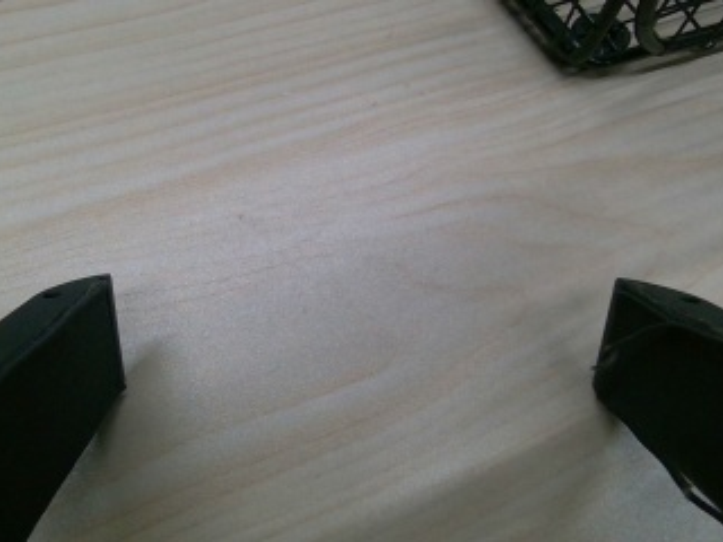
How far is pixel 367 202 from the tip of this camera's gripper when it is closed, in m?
0.024

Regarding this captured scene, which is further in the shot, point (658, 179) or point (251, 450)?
point (658, 179)

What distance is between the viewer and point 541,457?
94mm

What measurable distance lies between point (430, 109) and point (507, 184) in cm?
2.9

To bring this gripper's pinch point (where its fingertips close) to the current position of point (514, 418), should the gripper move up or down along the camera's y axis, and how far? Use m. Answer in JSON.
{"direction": "down", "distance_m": 0.021}

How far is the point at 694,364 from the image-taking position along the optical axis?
0.234 feet

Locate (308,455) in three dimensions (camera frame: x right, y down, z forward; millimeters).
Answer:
(-10, 34, 90)

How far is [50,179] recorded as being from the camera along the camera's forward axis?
112mm

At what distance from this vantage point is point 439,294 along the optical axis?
107 millimetres

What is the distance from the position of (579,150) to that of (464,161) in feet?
0.097

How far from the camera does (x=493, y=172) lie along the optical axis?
0.123 metres

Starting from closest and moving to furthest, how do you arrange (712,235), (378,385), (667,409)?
(667,409) < (378,385) < (712,235)

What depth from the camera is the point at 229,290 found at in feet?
0.340

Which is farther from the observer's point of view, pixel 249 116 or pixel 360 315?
pixel 249 116

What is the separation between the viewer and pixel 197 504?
8.5 cm

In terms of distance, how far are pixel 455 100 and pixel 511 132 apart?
0.056ft

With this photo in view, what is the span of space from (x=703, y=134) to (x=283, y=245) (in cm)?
11.1

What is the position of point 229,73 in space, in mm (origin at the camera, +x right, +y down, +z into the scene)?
(-36, -54, 131)

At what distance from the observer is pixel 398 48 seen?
140mm

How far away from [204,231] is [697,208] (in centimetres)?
11.5

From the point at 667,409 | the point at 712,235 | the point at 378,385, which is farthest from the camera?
the point at 712,235

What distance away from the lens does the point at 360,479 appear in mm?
89

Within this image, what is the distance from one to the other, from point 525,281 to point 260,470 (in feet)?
0.221

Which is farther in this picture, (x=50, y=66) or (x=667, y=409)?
(x=50, y=66)

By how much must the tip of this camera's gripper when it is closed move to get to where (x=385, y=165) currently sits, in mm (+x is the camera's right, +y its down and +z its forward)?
(7, -33, 7)

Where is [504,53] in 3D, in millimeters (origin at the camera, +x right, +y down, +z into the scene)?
(40, -61, 142)

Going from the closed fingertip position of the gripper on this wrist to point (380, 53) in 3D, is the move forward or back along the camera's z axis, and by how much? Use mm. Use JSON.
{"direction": "forward", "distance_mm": 25}
